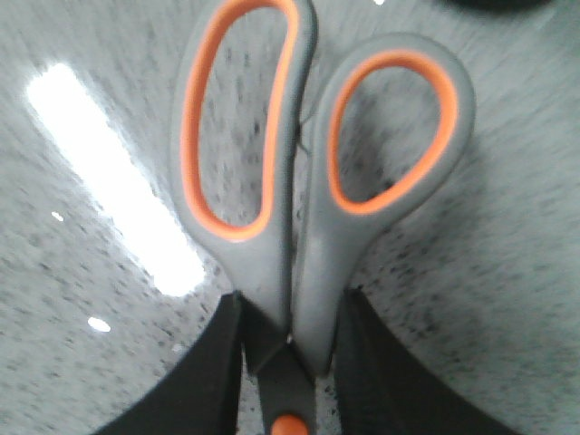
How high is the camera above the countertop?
approx. 0.170 m
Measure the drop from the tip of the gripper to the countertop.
approx. 0.053 m
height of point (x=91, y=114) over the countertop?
approx. 0.000 m
